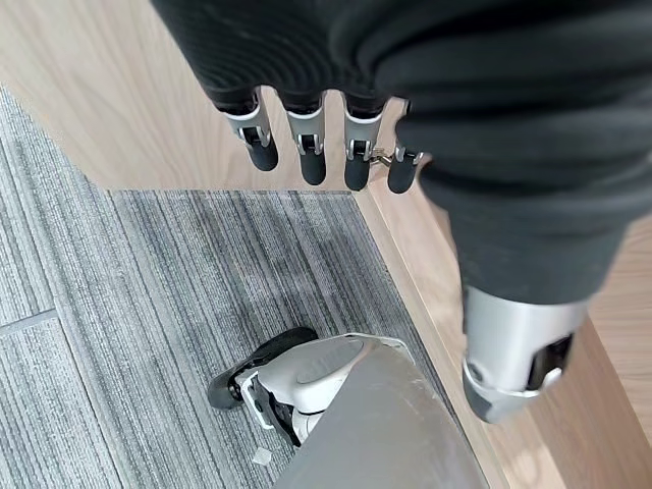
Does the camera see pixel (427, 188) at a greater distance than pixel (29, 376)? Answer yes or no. No
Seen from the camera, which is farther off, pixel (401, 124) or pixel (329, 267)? Pixel (329, 267) is further away.
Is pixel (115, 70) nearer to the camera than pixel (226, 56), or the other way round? The closer one is pixel (226, 56).
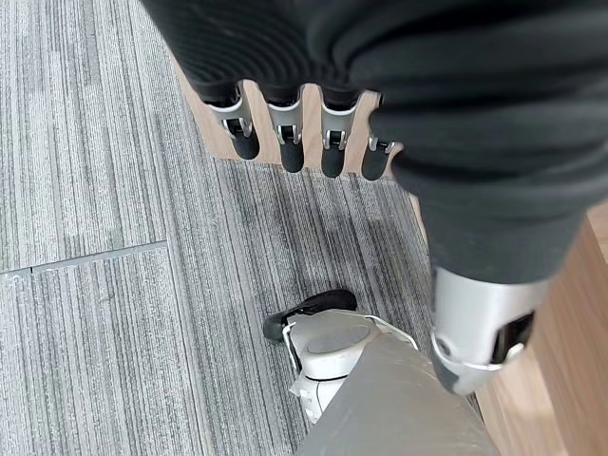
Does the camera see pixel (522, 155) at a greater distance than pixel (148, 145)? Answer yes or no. No
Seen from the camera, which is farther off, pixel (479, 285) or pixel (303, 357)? Pixel (303, 357) is further away.
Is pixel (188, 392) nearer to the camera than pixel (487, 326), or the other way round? The closer one is pixel (487, 326).
